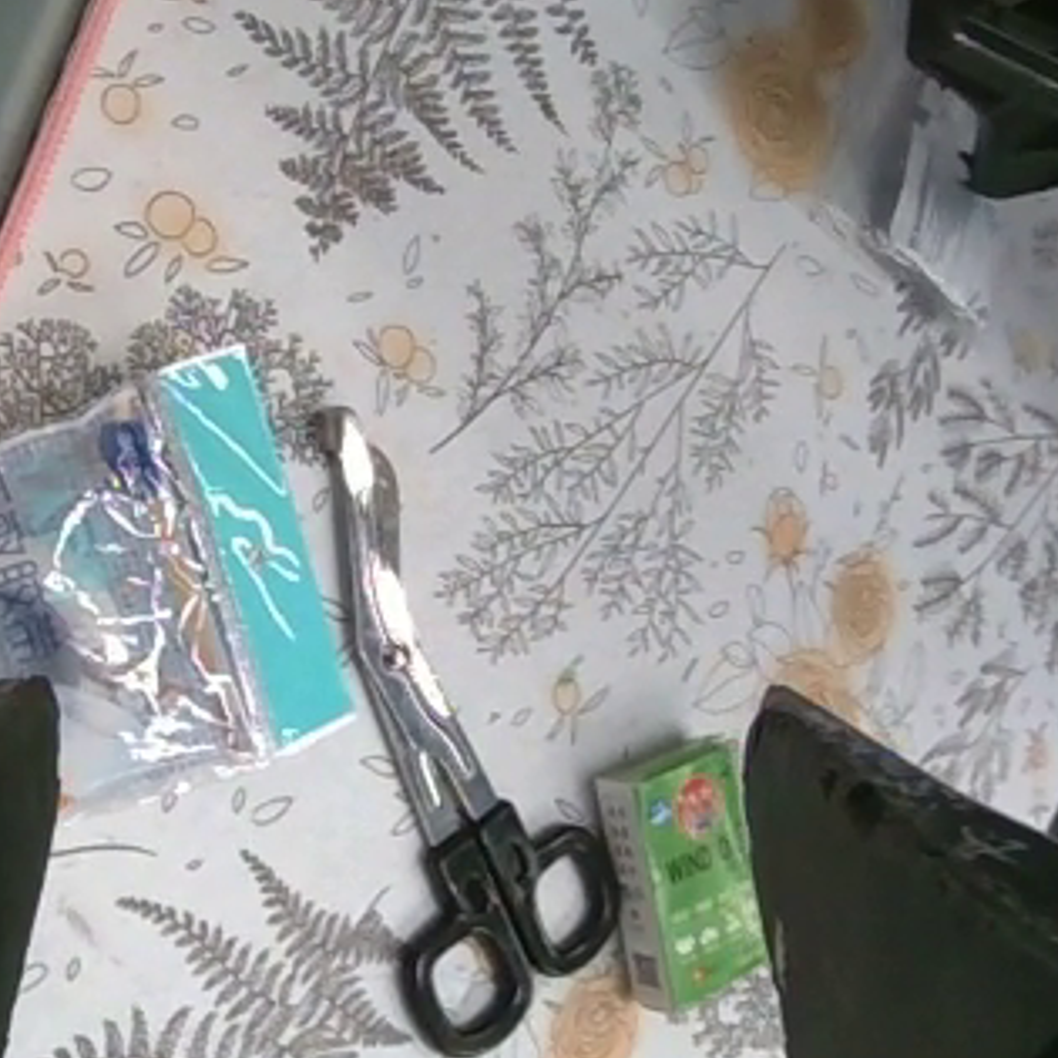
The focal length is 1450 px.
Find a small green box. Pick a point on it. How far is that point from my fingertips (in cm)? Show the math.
Where the fingertips would meet: pixel (388, 715), depth ≈ 14.9 cm
Small green box: pixel (673, 827), depth ≈ 34.5 cm
Forward = object depth - fingertip depth = 34.5 - 14.9 = 19.6 cm
Right of the fingertips ≈ 6.5 cm
Down from the fingertips ≈ 5.2 cm
Total distance = √(forward² + right² + down²) = √(19.6² + 6.5² + 5.2²) = 21.3 cm
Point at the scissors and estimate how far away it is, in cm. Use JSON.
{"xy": [488, 861], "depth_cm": 32.9}
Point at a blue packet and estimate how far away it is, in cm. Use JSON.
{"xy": [102, 565], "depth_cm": 26.4}
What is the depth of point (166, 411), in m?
0.272
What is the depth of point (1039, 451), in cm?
47.2
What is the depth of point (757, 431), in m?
0.395
